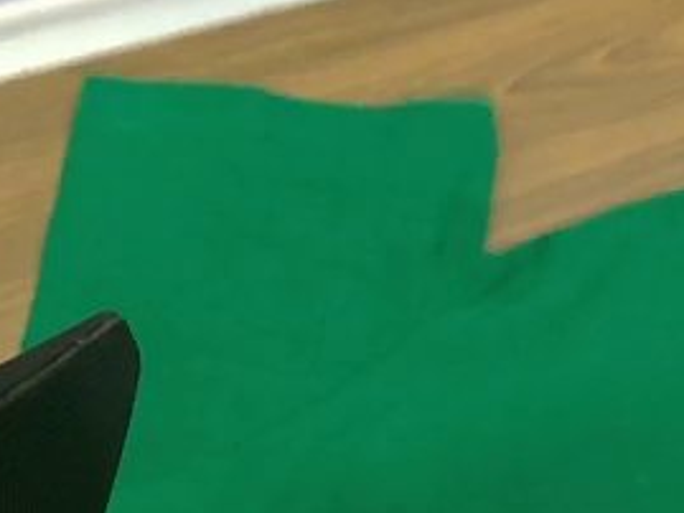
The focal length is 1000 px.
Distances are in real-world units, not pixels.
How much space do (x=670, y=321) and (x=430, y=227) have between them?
100mm

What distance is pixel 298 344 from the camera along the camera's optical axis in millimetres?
374

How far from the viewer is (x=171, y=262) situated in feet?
1.256

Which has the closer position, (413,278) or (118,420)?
(118,420)

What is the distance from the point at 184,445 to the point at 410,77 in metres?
0.170

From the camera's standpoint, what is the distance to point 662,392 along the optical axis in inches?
14.56

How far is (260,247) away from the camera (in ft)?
1.264

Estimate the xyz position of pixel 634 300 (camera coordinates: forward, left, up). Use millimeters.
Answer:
(380, -114, -17)

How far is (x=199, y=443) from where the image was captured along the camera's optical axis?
363mm

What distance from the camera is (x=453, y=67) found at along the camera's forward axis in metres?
0.411

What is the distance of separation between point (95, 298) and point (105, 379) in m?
0.243

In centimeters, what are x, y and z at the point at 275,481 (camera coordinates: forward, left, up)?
(35.9, 2.2, -7.9)

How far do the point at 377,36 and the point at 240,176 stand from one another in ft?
0.275

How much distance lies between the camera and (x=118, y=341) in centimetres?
14.9

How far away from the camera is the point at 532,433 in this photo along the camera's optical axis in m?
0.365

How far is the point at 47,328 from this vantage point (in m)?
0.375

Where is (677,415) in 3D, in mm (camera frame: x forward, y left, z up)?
(367, -127, -60)

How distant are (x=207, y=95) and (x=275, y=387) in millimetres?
121

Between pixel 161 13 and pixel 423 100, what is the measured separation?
114mm

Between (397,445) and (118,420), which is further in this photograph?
(397,445)
